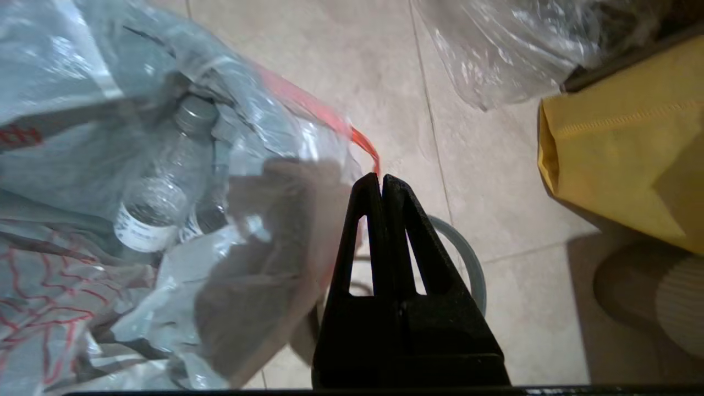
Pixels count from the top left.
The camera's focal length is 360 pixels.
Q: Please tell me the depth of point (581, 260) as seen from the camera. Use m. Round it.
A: about 0.55 metres
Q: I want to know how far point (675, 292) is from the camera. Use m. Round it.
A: about 0.44 metres
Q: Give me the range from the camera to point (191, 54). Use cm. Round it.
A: about 20 centimetres
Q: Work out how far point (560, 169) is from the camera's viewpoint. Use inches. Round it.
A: about 20 inches
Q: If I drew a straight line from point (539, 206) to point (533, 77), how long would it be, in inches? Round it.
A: about 8 inches
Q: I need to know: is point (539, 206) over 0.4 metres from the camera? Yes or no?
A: yes
